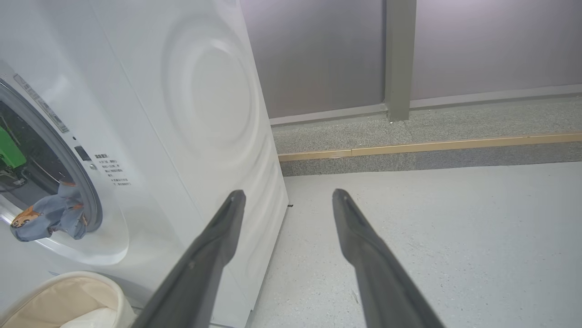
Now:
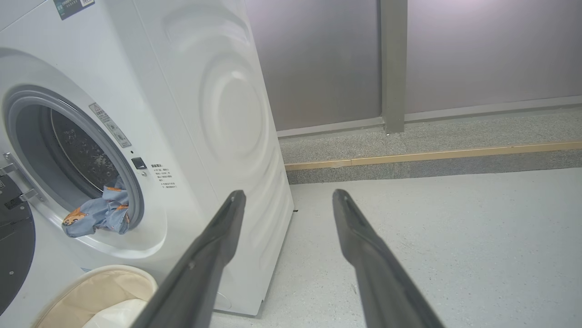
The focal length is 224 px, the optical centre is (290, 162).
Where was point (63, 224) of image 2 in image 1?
[12, 226]
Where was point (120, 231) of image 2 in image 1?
[75, 236]
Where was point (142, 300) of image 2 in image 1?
[113, 310]
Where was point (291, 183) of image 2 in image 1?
[285, 175]
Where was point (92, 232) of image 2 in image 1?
[48, 235]
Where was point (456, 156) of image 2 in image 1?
[466, 146]
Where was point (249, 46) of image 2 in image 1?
[234, 11]
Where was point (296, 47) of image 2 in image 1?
[292, 23]
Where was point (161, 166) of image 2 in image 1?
[107, 157]
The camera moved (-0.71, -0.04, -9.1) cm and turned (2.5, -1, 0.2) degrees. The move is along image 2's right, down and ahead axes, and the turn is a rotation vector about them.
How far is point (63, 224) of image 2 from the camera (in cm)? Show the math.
Match in image 1: (12, 226)
Lens distortion: too large to triangulate
Depth by eye ≈ 48.3 cm
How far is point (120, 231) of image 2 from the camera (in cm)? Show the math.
Match in image 1: (75, 236)
Lens distortion: too large to triangulate
Depth by eye ≈ 47.0 cm
